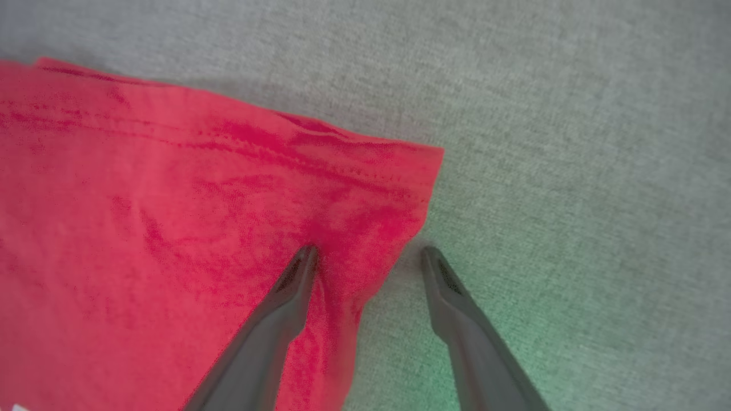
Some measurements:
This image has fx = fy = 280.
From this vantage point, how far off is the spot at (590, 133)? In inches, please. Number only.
3.2

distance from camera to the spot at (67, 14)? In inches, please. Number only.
3.8

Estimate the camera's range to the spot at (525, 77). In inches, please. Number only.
3.2

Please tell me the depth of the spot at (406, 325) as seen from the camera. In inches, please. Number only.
3.8

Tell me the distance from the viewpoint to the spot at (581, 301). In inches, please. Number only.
3.5

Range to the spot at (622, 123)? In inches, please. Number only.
3.1

